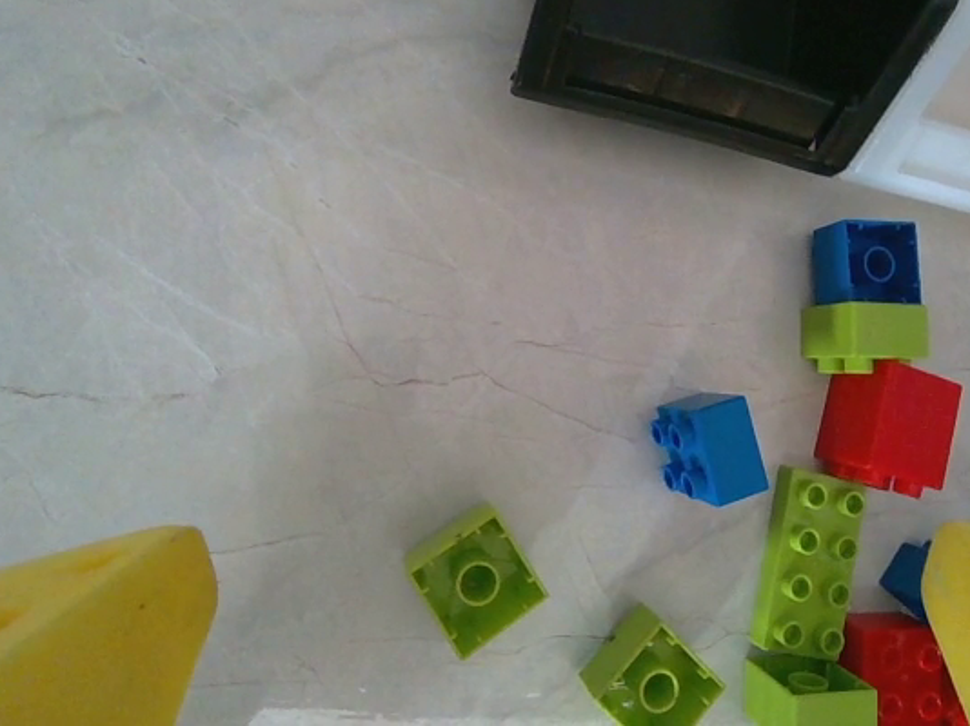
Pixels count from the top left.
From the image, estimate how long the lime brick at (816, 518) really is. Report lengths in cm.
6.2 centimeters
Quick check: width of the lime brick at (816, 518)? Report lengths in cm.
3.3 centimeters
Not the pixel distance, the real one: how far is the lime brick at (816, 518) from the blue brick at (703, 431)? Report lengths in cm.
6.7 centimeters
